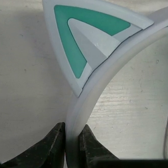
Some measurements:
- the headband at column 89, row 91 fingertip range: 4.9cm.
